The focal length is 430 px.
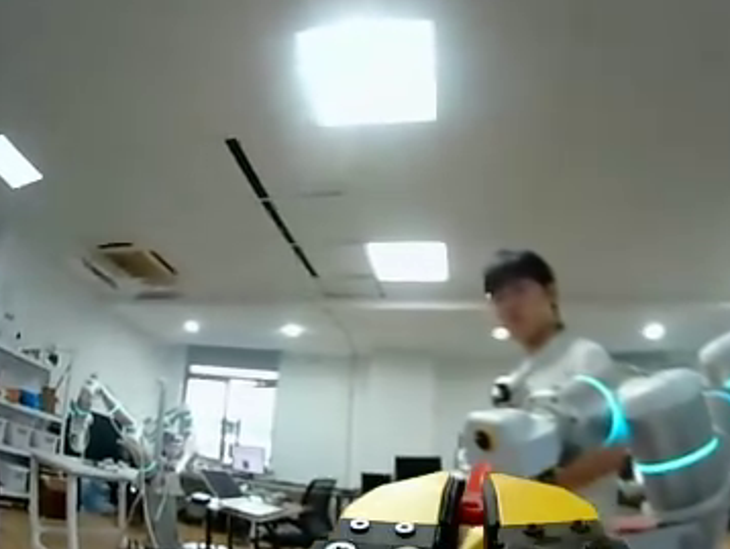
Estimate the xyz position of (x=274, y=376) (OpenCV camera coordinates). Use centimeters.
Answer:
(-122.7, 129.8, 549.0)

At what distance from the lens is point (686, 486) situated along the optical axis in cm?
33.1

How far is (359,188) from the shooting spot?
2645 mm

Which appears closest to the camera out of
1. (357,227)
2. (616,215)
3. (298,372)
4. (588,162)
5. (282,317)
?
(588,162)

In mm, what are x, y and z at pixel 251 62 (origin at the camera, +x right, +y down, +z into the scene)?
(-581, -973, 1817)

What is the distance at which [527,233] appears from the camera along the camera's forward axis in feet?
9.444

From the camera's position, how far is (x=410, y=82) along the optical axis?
5.963ft

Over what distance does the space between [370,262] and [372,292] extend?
0.605 metres

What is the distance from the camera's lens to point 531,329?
1.021 meters

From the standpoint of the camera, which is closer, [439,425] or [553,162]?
[553,162]

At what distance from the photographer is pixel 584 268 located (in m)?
3.234

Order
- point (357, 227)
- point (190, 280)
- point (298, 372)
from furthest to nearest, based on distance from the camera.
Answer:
point (298, 372), point (190, 280), point (357, 227)

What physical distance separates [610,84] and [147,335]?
5.877 m

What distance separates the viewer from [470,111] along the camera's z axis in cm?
197.0

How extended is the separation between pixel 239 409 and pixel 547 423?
5553 millimetres

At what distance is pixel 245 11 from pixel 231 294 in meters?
3.160

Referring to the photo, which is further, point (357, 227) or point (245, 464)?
point (245, 464)

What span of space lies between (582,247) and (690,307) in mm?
1855

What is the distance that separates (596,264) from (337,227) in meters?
2.083

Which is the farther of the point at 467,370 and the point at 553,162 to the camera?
the point at 467,370

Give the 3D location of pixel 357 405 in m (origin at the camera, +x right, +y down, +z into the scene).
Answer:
(-0.128, 1.564, 5.087)

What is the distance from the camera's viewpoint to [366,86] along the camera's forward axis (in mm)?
1863

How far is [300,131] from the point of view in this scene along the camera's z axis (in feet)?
7.299
